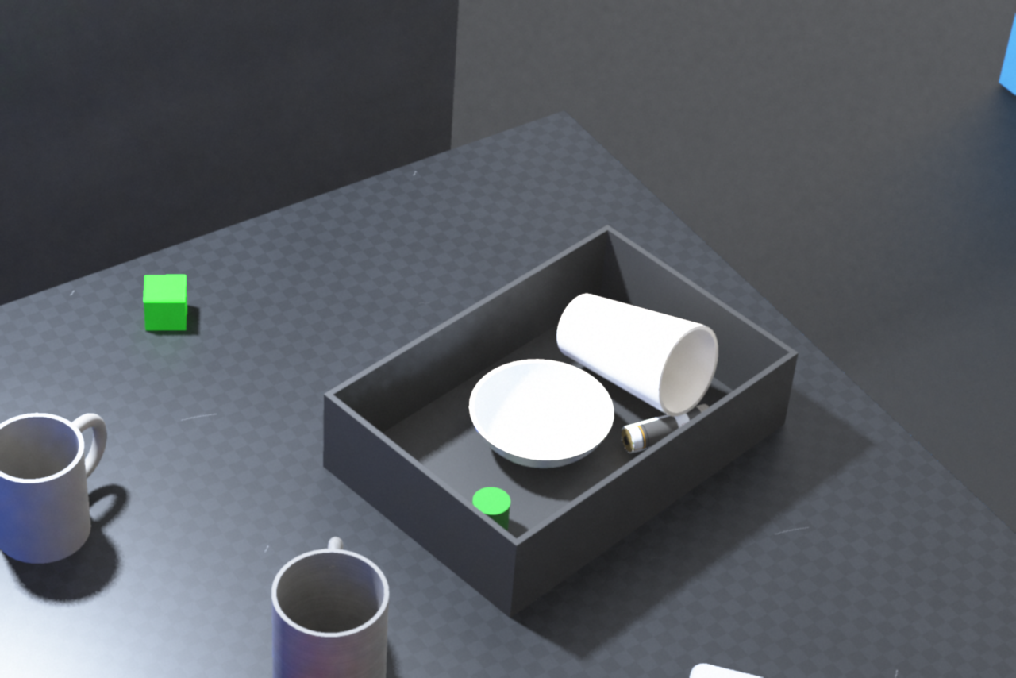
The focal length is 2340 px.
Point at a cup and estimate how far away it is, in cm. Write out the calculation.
Location: (640, 351)
Edges: (557, 335), (712, 377)
Apparent size = √((712 - 557)² + (377 - 335)²) = 161 px
True size ≈ 12.4 cm
Depth = focal length · true size / apparent size = 2340 · 12.4 / 161 = 180.2 cm
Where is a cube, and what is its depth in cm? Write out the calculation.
Location: (165, 302)
Edges: (165, 275), (165, 329)
Apparent size = 329 - 275 = 54 px
True size ≈ 4.3 cm
Depth = focal length · true size / apparent size = 2340 · 4.3 / 54 = 186.3 cm
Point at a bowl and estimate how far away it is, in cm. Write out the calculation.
Location: (540, 413)
Edges: (471, 414), (613, 414)
Apparent size = 613 - 471 = 142 px
True size ≈ 10.8 cm
Depth = focal length · true size / apparent size = 2340 · 10.8 / 142 = 178.0 cm
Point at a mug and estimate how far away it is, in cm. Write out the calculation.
Location: (52, 502)
Edges: (53, 415), (53, 560)
Apparent size = 560 - 415 = 145 px
True size ≈ 10.3 cm
Depth = focal length · true size / apparent size = 2340 · 10.3 / 145 = 166.2 cm
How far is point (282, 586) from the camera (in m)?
1.558
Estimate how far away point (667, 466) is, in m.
1.712
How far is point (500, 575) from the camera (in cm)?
164.0
